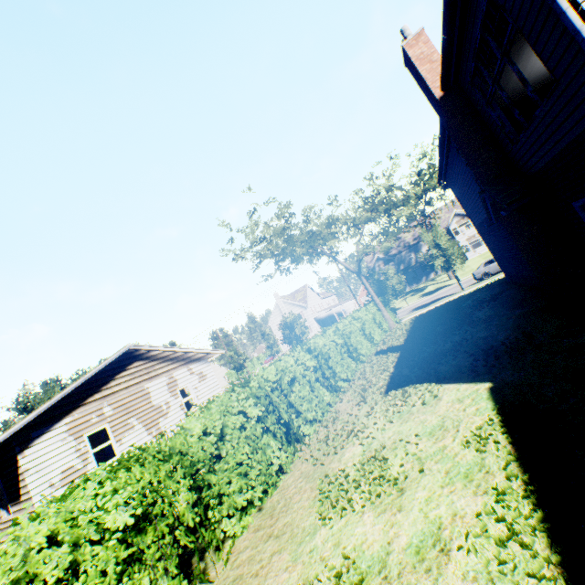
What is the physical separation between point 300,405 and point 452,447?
17.3 feet

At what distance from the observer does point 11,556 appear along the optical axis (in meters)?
3.79

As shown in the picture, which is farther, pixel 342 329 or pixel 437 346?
pixel 342 329

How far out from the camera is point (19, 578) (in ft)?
11.1

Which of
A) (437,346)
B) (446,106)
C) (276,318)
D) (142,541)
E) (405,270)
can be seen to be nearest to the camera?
(142,541)

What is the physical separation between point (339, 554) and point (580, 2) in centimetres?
753

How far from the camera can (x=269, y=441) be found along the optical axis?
24.5ft

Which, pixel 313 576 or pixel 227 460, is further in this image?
pixel 227 460

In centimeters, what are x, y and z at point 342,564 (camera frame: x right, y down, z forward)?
(64, 350, 377)

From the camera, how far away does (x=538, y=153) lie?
6.11m

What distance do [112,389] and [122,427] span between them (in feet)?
5.94

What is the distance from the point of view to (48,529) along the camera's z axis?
3979mm

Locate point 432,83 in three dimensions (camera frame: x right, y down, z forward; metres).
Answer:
(3.89, -5.79, 8.11)

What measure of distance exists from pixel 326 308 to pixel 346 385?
55027 mm

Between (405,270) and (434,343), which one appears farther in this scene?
(405,270)

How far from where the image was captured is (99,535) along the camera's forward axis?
4.04 metres

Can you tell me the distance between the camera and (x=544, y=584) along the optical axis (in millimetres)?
2516

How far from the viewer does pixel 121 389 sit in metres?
14.4

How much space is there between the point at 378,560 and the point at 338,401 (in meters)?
7.17

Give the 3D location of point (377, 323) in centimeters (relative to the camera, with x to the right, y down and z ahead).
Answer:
(628, 227, 2172)

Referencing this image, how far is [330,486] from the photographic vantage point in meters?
5.66

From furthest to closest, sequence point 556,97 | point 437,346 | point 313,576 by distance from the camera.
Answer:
point 437,346 → point 556,97 → point 313,576

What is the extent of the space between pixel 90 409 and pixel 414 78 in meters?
17.8
